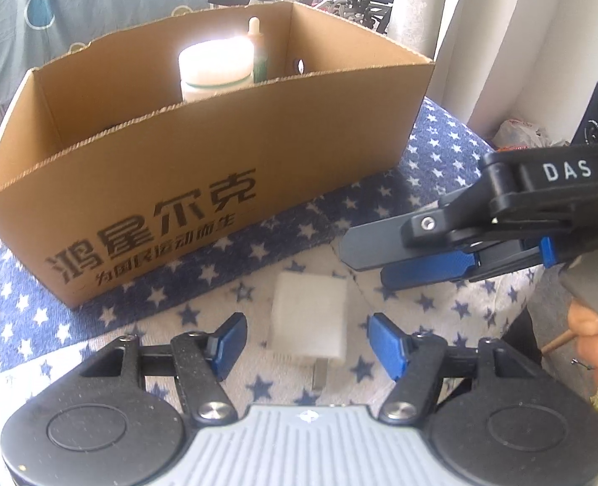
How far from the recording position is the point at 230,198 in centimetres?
20.0

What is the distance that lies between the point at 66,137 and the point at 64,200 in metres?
0.223

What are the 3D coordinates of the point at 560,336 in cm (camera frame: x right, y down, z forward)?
(72.5, 26.1, 61.6)

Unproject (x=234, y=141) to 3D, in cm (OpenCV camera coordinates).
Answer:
(-3.6, -5.6, 16.5)

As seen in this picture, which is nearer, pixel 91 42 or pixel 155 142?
pixel 155 142

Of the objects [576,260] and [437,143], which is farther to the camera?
[437,143]

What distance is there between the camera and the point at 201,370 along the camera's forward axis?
0.078 meters

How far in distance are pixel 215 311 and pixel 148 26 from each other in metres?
0.288

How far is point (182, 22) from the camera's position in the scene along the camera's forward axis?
25.5 cm

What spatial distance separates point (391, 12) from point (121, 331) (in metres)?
1.386

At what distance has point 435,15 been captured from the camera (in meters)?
0.811

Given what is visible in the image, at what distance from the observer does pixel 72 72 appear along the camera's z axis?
8.65 inches

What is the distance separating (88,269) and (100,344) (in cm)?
4.9

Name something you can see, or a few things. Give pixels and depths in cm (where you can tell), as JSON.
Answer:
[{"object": "white round-lidded plastic jar", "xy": [217, 70], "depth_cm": 17.7}, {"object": "open brown corrugated cardboard box", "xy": [204, 178], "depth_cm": 17.3}, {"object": "white cube-shaped plastic plug adapter", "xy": [309, 324], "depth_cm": 16.5}, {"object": "blue-and-white star-patterned cloth", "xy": [431, 161], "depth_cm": 31.5}, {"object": "white nozzle cap", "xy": [256, 49]}]

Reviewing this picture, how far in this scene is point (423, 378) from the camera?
71 mm

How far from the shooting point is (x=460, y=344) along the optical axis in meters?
0.190

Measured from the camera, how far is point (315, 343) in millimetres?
159
